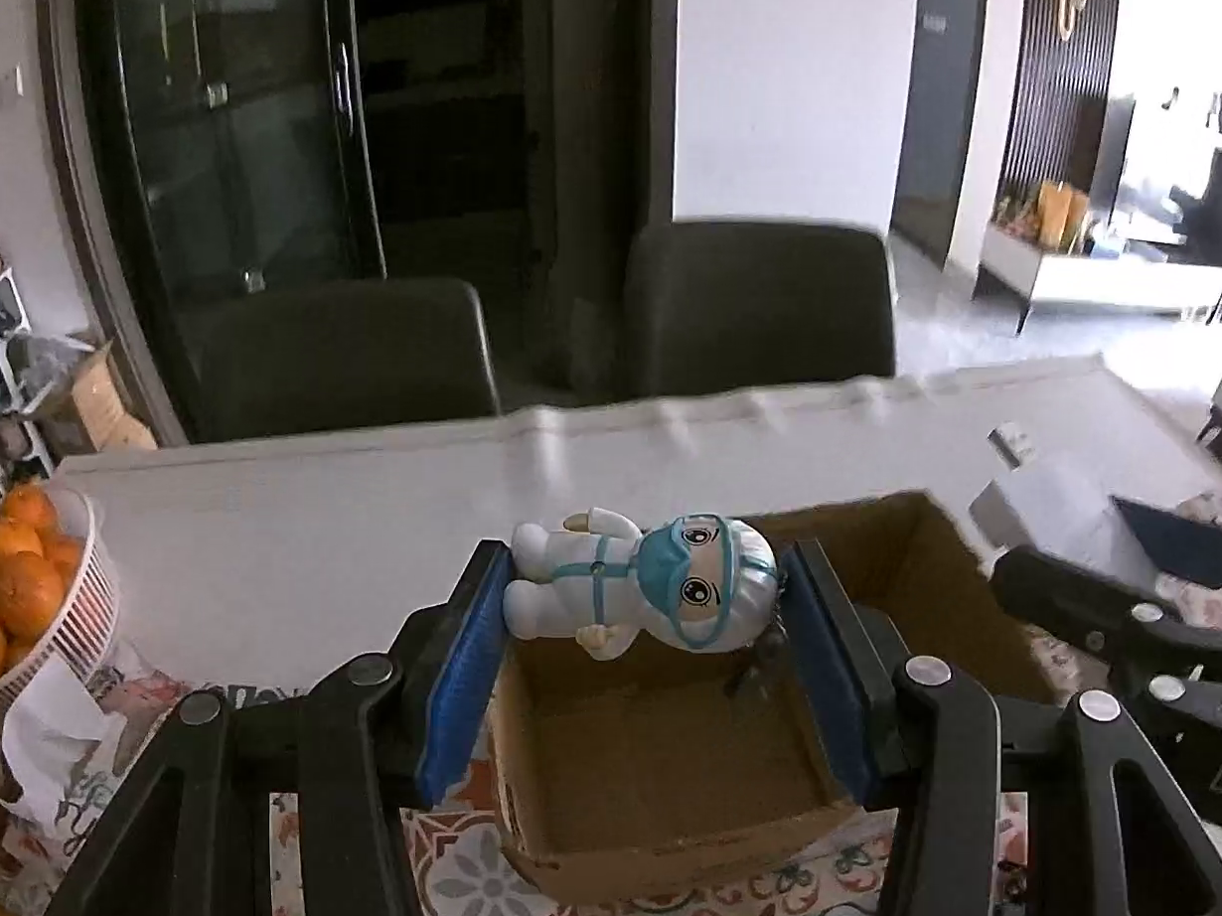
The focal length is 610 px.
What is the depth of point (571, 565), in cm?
10.8
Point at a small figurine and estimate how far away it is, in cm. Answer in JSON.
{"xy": [694, 583], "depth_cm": 10.3}
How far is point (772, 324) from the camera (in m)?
0.810
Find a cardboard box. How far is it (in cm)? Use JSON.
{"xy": [640, 781], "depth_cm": 31.3}
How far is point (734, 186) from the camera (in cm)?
138.3
